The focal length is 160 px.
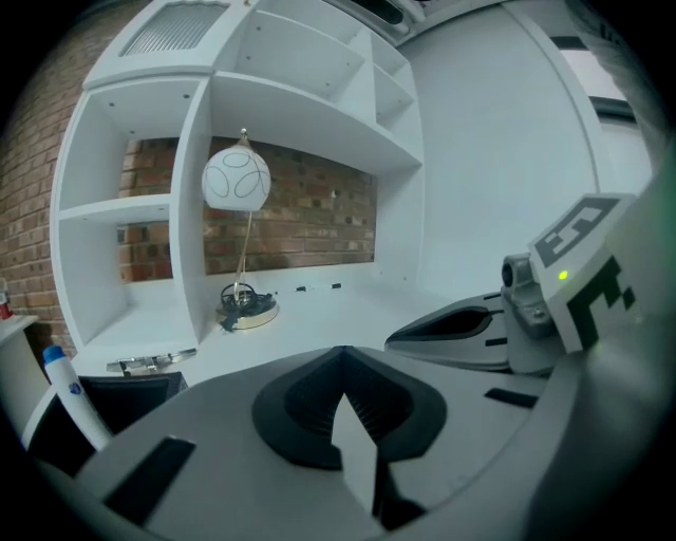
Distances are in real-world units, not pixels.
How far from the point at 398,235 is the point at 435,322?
58.5 cm

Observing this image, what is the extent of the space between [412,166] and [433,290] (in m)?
0.501

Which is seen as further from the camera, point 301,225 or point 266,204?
point 301,225

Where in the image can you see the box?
[126, 391]

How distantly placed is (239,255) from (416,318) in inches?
22.57

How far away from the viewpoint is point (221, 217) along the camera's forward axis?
43.5 centimetres

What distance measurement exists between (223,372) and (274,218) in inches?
19.54

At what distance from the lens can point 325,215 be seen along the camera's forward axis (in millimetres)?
656

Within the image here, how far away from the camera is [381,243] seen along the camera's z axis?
740 mm

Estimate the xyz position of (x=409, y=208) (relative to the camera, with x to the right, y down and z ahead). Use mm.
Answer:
(279, -242, 600)

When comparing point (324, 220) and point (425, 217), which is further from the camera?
point (324, 220)

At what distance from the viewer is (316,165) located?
0.588 metres

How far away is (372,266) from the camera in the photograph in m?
0.753

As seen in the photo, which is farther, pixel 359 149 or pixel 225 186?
pixel 359 149

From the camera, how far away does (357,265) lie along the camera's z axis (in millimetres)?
699

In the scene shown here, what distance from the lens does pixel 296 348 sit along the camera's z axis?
0.253 meters

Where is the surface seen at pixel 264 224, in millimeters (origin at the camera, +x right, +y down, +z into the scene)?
(-268, -154, 523)

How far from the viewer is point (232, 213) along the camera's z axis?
45.5 centimetres
